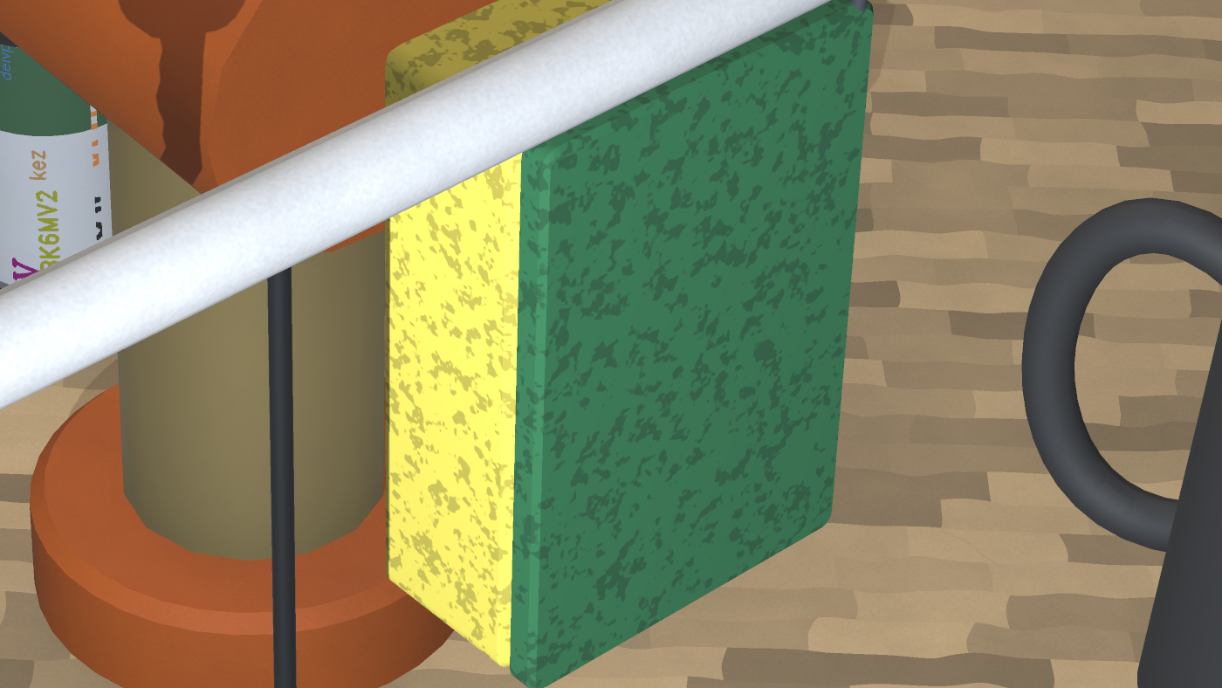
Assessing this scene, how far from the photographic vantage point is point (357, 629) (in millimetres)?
1043

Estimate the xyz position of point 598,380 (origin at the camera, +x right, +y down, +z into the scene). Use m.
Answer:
(-0.002, 0.005, 0.594)

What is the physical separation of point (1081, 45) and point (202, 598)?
0.422 metres

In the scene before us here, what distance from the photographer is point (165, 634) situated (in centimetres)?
103.7

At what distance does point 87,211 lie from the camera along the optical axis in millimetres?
1158

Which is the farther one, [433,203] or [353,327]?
[353,327]

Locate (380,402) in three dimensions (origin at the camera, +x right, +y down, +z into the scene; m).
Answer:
(-0.060, 0.015, 1.053)

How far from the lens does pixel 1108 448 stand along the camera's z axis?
115.9cm

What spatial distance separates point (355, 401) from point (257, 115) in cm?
11.9

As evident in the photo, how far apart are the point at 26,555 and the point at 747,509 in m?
0.500

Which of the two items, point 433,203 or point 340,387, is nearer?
point 433,203

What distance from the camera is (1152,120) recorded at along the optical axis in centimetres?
129.5

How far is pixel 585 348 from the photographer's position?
1.929ft

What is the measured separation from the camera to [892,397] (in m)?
1.174

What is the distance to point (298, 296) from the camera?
3.293ft

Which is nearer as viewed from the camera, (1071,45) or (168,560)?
(168,560)

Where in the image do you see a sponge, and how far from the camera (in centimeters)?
(621, 340), 59.3 centimeters

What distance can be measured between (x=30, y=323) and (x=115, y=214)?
20.49 inches
